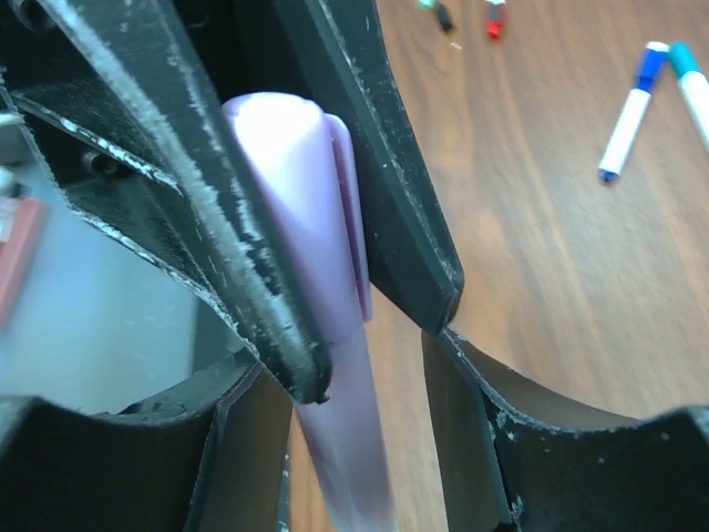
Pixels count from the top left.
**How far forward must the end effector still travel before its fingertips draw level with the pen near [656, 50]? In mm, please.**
246 millimeters

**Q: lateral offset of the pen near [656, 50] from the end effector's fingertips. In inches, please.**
right 8.5 inches

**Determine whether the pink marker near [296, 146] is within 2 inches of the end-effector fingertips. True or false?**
false

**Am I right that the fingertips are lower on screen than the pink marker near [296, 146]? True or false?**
true

